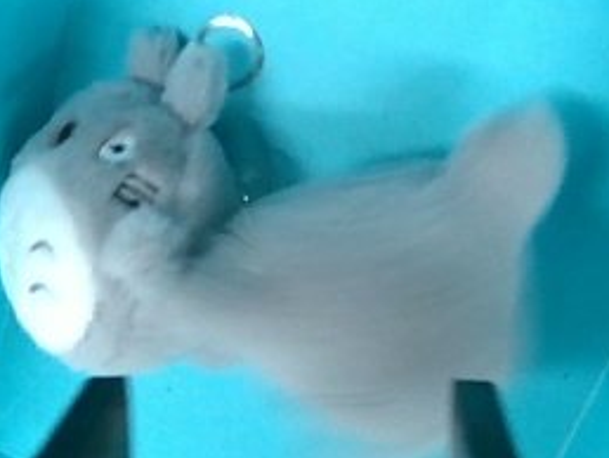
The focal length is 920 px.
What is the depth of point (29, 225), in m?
0.277
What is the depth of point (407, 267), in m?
0.277
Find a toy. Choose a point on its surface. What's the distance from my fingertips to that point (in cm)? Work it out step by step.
Where the fingertips would meet: at (287, 457), depth ≈ 16.4 cm
Toy: at (291, 267), depth ≈ 27.8 cm
Ahead = object depth − fingertip depth = 27.8 − 16.4 = 11.4 cm
Right of the fingertips ≈ -0.6 cm
Down from the fingertips ≈ -1.5 cm
Distance = √(ahead² + right² + down²) = √(11.4² + (-0.6)² + (-1.5)²) = 11.5 cm
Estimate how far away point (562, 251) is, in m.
0.312
